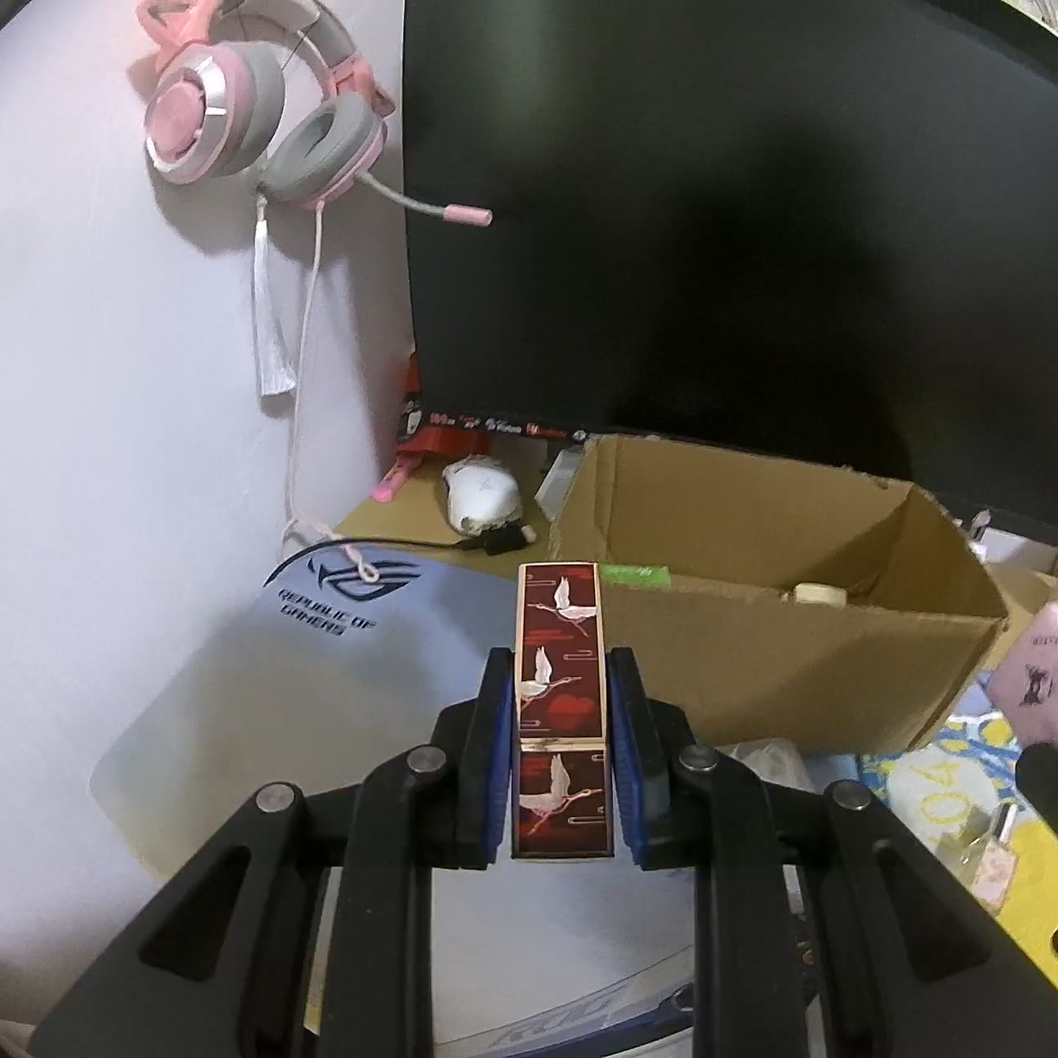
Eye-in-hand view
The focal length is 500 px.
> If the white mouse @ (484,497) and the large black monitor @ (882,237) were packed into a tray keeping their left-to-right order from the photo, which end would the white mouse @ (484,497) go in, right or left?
left
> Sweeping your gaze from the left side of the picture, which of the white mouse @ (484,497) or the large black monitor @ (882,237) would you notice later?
the large black monitor
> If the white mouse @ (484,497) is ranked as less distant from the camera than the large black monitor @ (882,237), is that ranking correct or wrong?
wrong
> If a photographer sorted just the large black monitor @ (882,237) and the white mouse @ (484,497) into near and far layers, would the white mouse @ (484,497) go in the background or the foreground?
the background
